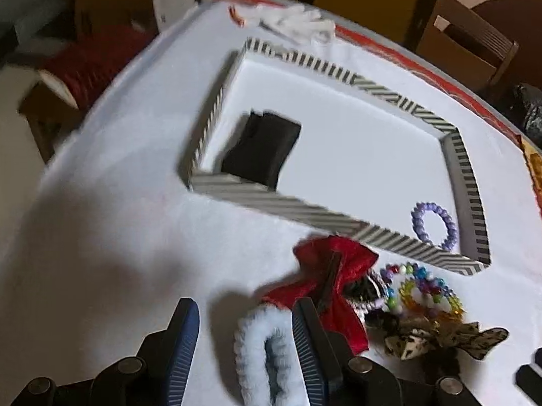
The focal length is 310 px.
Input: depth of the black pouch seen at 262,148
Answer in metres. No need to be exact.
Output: 0.26 metres.
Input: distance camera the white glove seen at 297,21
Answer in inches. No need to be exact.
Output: 18 inches.
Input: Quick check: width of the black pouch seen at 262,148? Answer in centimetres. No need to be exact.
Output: 5 centimetres.
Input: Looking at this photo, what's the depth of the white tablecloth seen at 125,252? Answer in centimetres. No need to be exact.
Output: 23 centimetres.
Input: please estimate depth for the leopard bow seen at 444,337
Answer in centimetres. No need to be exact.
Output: 24 centimetres.
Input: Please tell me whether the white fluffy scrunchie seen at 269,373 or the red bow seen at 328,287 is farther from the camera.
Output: The red bow.
